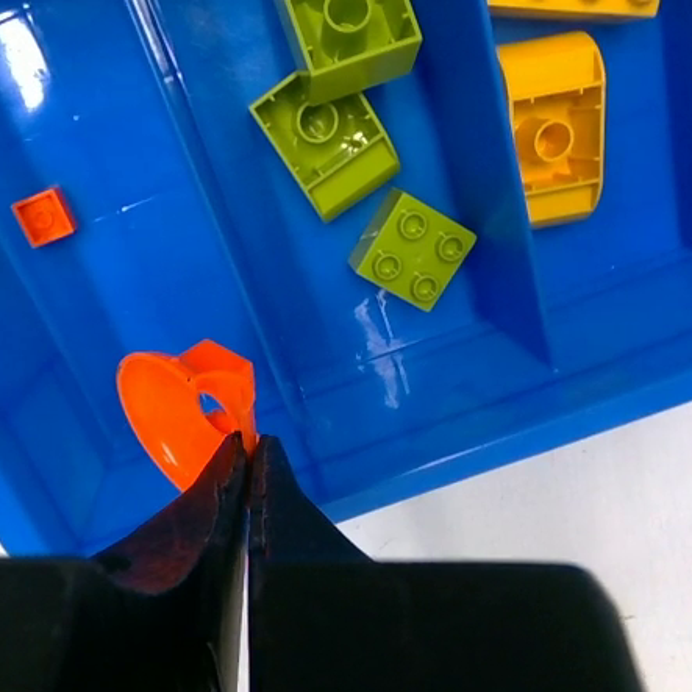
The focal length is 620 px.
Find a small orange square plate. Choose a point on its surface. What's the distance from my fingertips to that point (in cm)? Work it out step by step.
Where the fingertips would meet: at (253, 448), depth: about 14.9 cm
Small orange square plate: at (41, 216), depth: about 21.4 cm
Ahead = object depth - fingertip depth = 21.4 - 14.9 = 6.5 cm
Right of the fingertips: about -7.7 cm
Down from the fingertips: about -7.3 cm
Straight-line distance = sqrt(ahead^2 + right^2 + down^2) = sqrt(6.5^2 + (-7.7)^2 + (-7.3)^2) = 12.4 cm
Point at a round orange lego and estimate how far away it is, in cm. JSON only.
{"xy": [172, 410], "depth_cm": 15.7}
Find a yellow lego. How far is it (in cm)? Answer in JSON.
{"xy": [552, 127], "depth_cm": 20.1}
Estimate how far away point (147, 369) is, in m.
0.154
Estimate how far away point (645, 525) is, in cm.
29.8
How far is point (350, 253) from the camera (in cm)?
23.2
